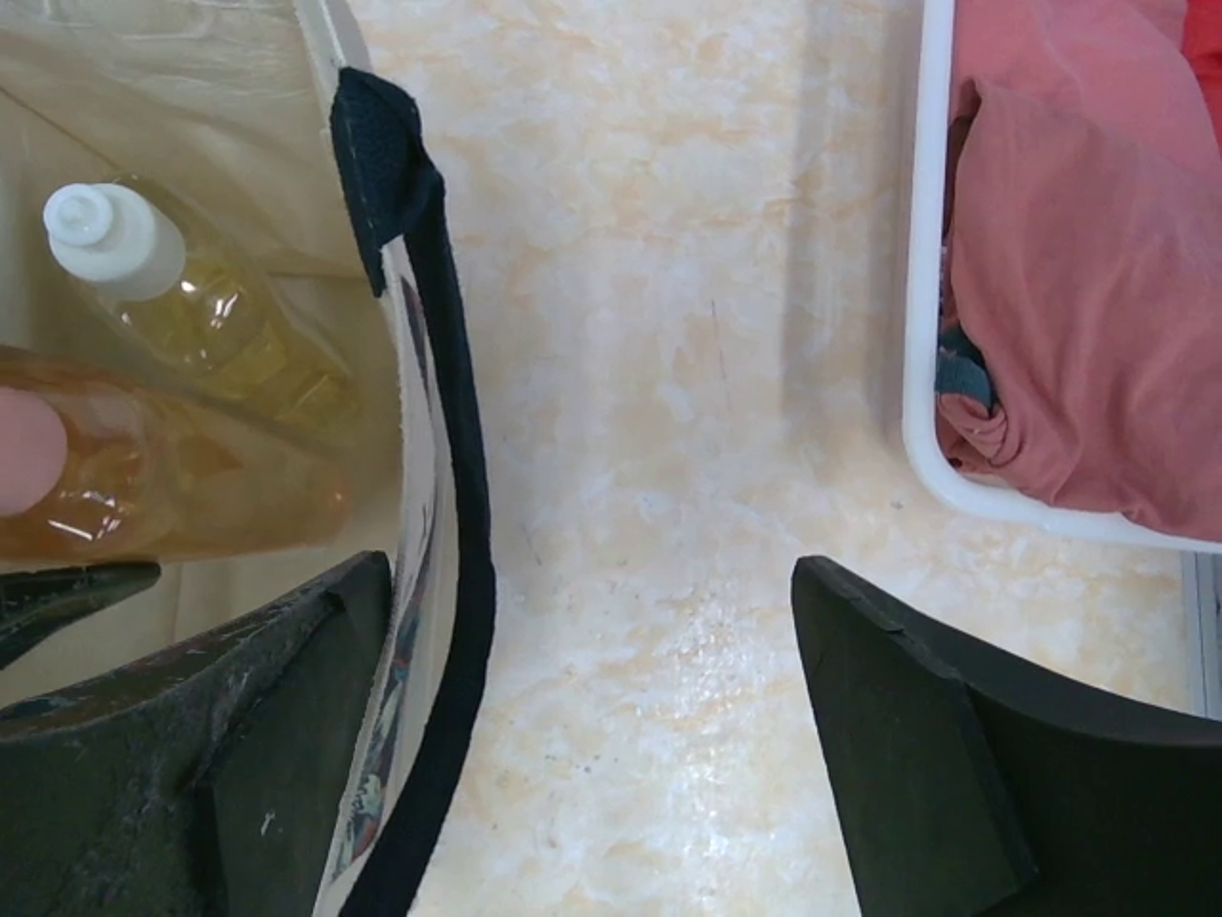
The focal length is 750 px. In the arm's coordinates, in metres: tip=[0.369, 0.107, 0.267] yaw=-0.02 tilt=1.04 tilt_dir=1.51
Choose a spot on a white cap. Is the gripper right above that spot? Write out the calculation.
White cap: at (111, 239)
Going straight down, the gripper lands at: (562, 581)
Offset right in the picture: about -0.134 m
Offset up in the picture: about 0.091 m
Picture right, in the arm's axes = (cos(yaw), sin(yaw)) = (cos(-0.02), sin(-0.02)) = (1.000, -0.020)
Picture up, in the arm's axes = (-sin(yaw), cos(yaw)) = (0.020, 1.000)
Move = offset right * picture right + offset up * picture up = -0.134 * (1.000, -0.020) + 0.091 * (0.020, 1.000) = (-0.132, 0.094) m
Goal = tip + move = (0.369, 0.107) + (-0.132, 0.094) = (0.237, 0.201) m
Distance to move = sqrt((-0.132)^2 + 0.094^2) = 0.162 m
Lined up (within 0.02 m)? 0.162 >= 0.02, so no
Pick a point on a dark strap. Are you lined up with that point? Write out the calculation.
Dark strap: at (392, 180)
Going straight down, the gripper lands at: (562, 581)
Offset right in the picture: about -0.042 m
Offset up in the picture: about 0.076 m
Picture right, in the arm's axes = (cos(yaw), sin(yaw)) = (cos(-0.02), sin(-0.02)) = (1.000, -0.020)
Picture up, in the arm's axes = (-sin(yaw), cos(yaw)) = (0.020, 1.000)
Move = offset right * picture right + offset up * picture up = -0.042 * (1.000, -0.020) + 0.076 * (0.020, 1.000) = (-0.040, 0.077) m
Goal = tip + move = (0.369, 0.107) + (-0.040, 0.077) = (0.329, 0.184) m
Distance to move = sqrt((-0.040)^2 + 0.077^2) = 0.087 m
Lined up (within 0.02 m)? 0.087 >= 0.02, so no
